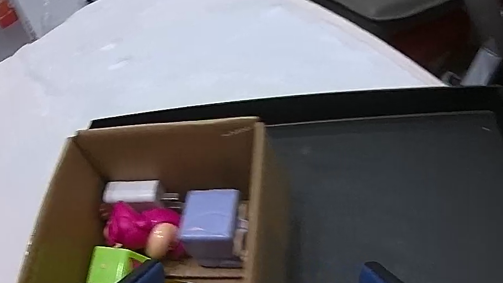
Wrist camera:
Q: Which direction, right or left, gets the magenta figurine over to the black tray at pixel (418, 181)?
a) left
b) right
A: b) right
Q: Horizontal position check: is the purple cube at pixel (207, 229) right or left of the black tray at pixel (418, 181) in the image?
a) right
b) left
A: b) left
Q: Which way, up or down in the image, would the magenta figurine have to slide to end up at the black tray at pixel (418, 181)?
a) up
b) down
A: a) up
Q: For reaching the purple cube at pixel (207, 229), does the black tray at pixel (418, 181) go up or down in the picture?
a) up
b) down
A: b) down
